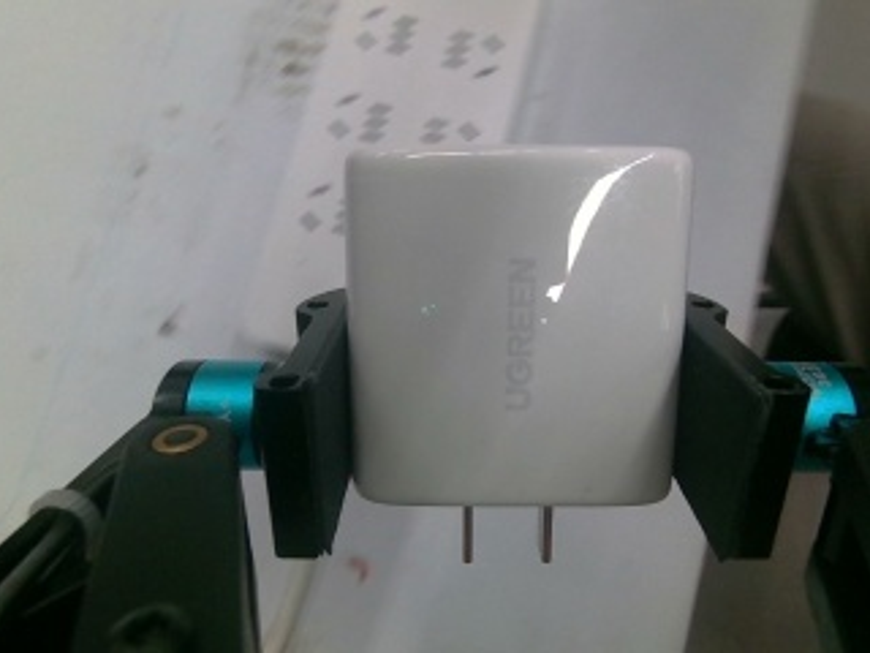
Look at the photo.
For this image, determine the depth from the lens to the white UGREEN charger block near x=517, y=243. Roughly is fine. 0.09 meters
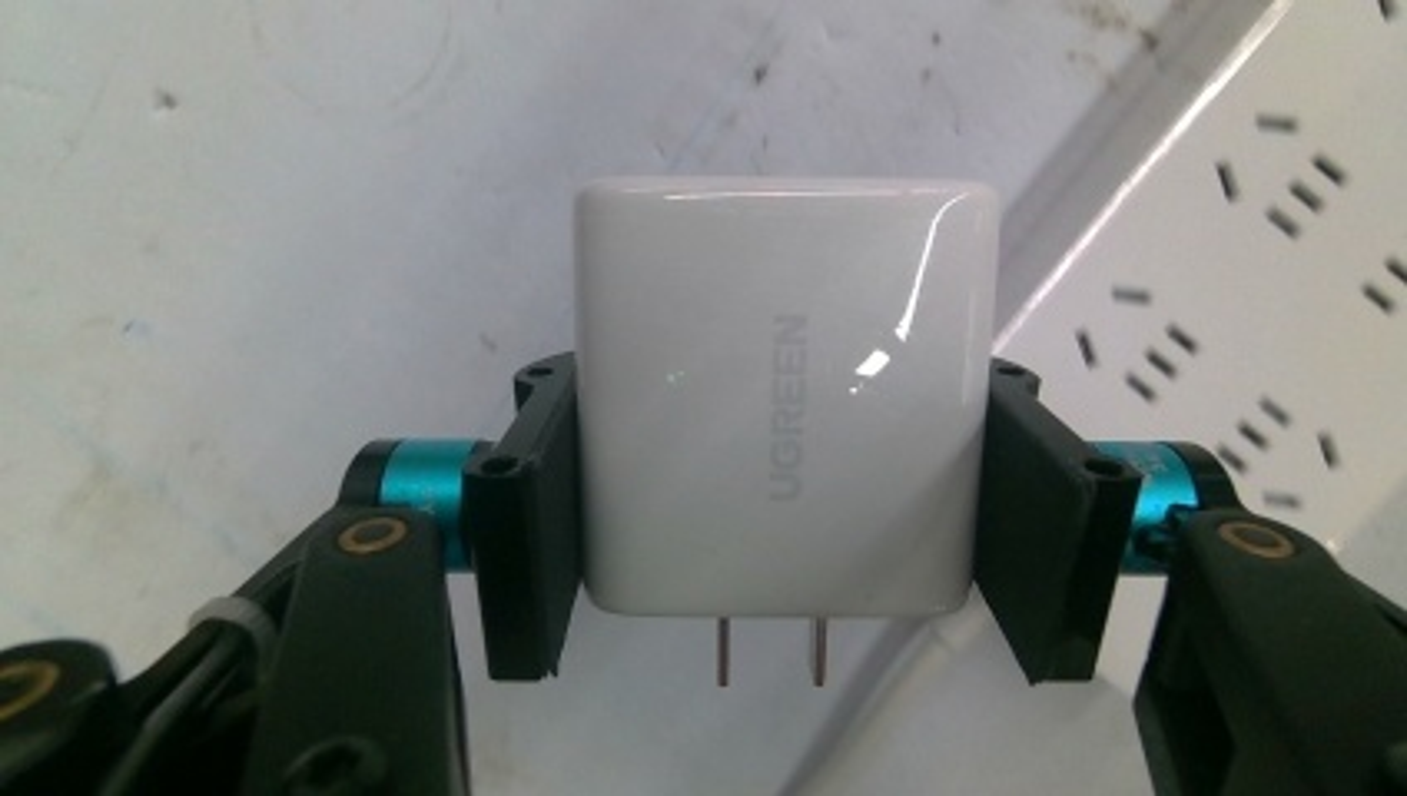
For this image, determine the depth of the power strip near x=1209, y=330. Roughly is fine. 0.15 meters
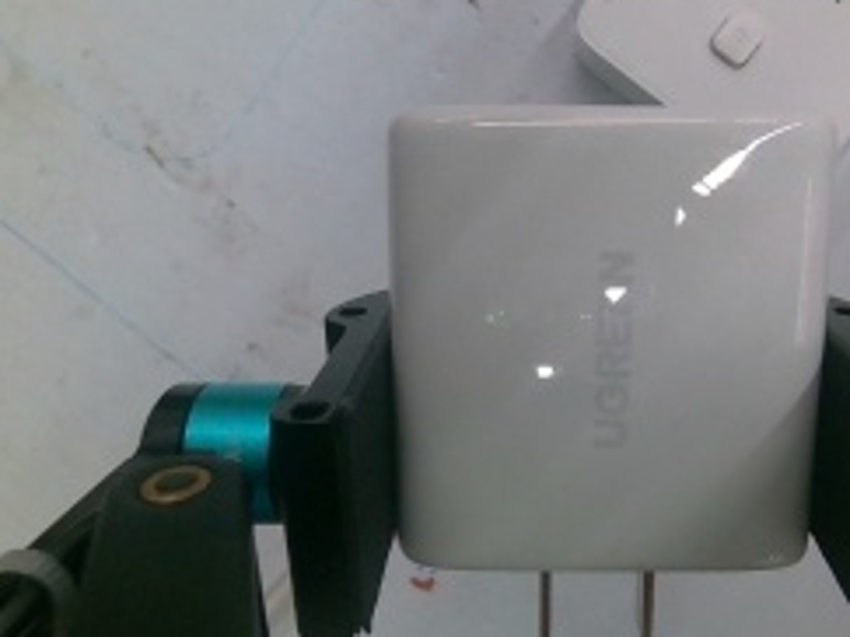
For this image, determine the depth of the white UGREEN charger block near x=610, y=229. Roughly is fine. 0.09 meters
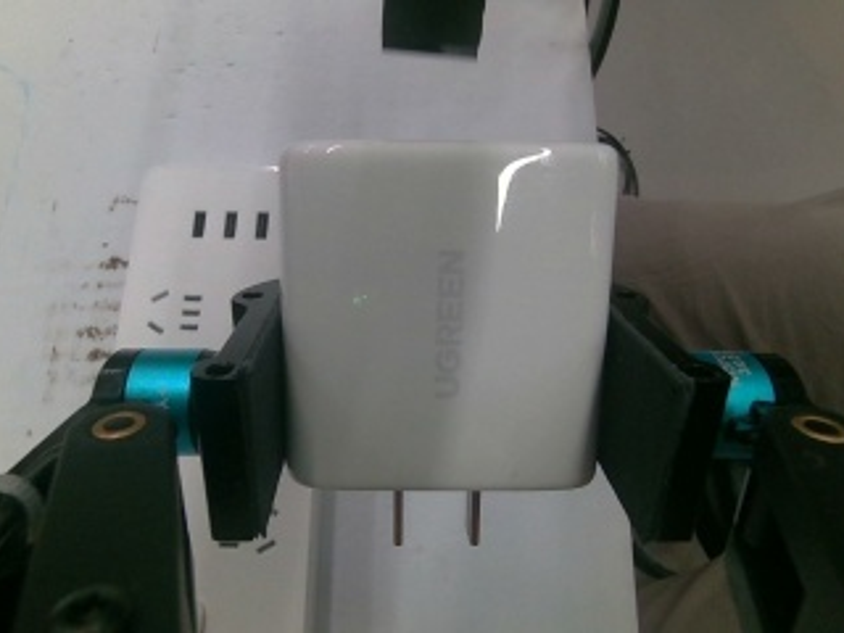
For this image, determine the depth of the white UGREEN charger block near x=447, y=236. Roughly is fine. 0.09 meters
